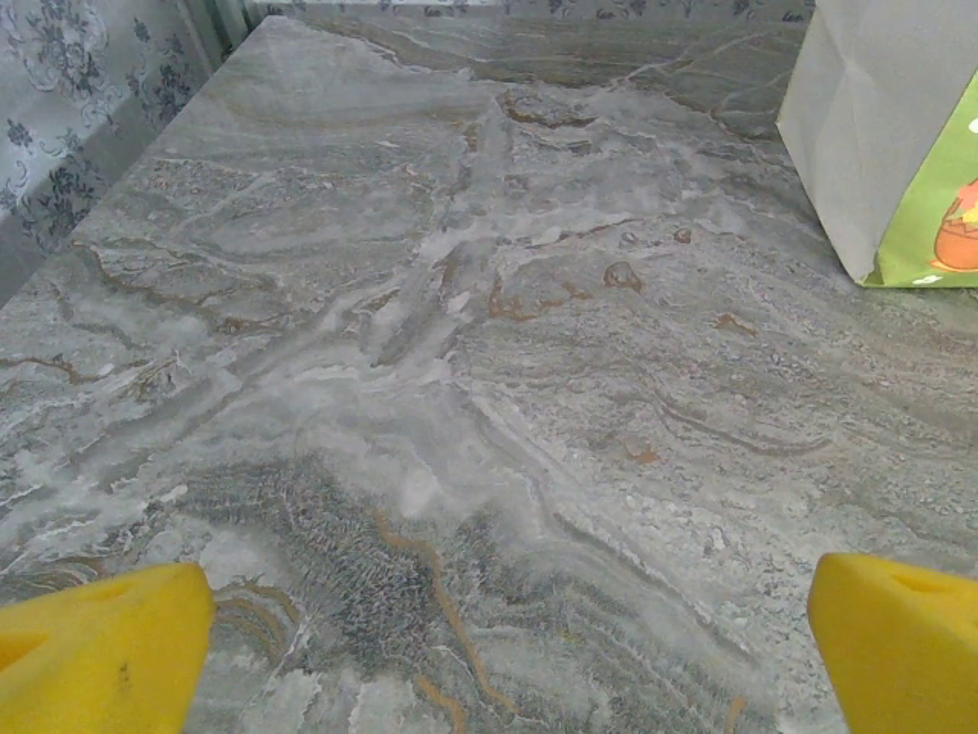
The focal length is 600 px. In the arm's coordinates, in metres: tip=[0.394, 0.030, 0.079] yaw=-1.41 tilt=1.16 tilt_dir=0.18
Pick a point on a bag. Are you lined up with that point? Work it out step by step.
Bag: at (877, 121)
Where the gripper would land if it went straight down: (513, 688)
Error right in the picture: about 0.121 m
Error up in the picture: about 0.154 m
Picture right, in the arm's axes = (cos(yaw), sin(yaw)) = (cos(-1.41), sin(-1.41)) = (0.160, -0.987)
Picture up, in the arm's axes = (-sin(yaw), cos(yaw)) = (0.987, 0.160)
Move = error right * picture right + error up * picture up = 0.121 * (0.160, -0.987) + 0.154 * (0.987, 0.160) = (0.171, -0.095) m
Target = tip + move = (0.394, 0.030) + (0.171, -0.095) = (0.565, -0.065) m
Distance to move = sqrt(0.171^2 + (-0.095)^2) = 0.196 m
Lined up (within 0.02 m)? 0.196 >= 0.02, so no
